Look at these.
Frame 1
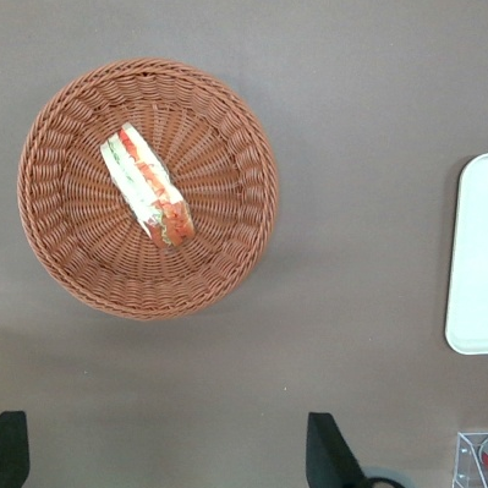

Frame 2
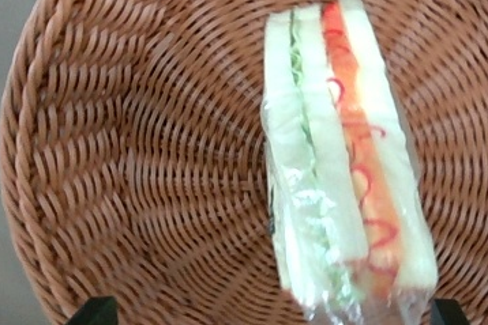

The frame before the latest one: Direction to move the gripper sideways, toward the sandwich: left.
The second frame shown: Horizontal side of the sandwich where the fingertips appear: left
